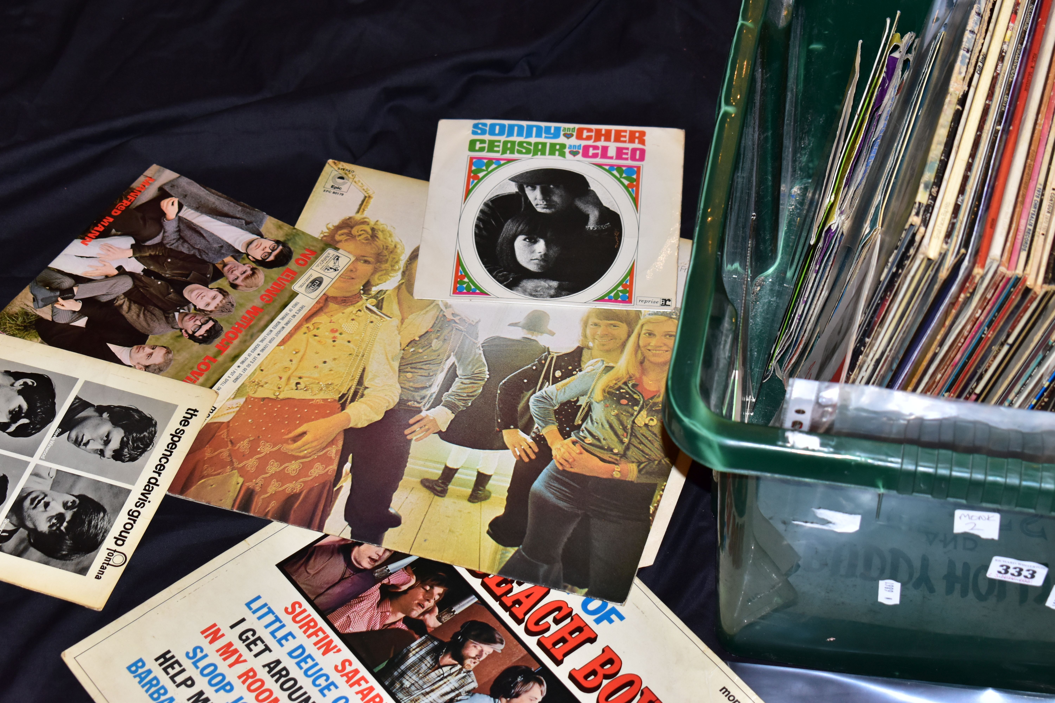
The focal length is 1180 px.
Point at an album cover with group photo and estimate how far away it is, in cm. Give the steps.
Location: (444, 414)
Opposite edges: (233, 368), (676, 486)
Apparent size = √((676 − 233)² + (486 − 368)²) = 458 px
Actual size ≈ 31.0 cm
Distance = focal length × actual size ÷ apparent size = 1180 × 31.0 ÷ 458 = 79.9 cm
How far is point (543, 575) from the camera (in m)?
0.746
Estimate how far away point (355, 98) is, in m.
0.946
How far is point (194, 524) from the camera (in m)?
0.771
